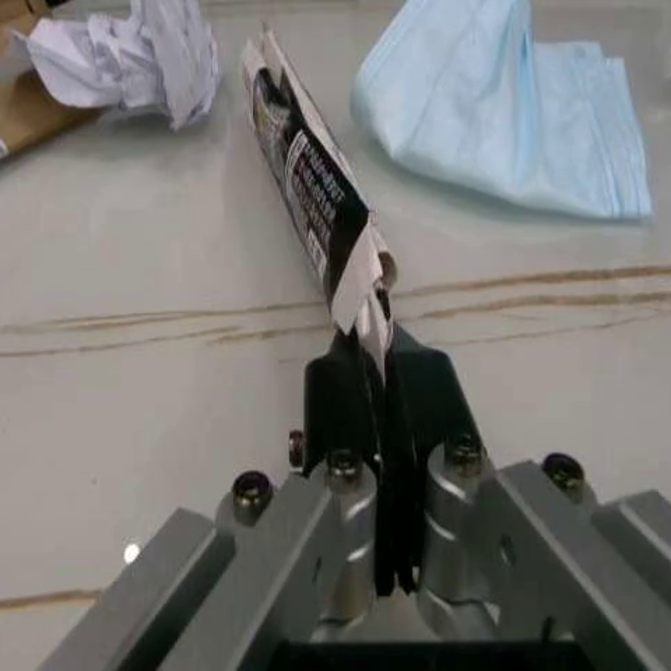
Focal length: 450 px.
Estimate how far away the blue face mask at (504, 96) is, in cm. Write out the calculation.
Physical size ≈ 12.8 cm
Edge pixels: (369, 55), (640, 138)
Apparent size = √((640 − 369)² + (138 − 55)²) = 283 px
Distance from the camera = focal length × physical size ÷ apparent size = 450 × 12.8 ÷ 283 = 20.4 cm
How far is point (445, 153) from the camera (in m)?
0.202
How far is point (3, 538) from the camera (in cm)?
12.2
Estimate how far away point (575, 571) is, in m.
0.065
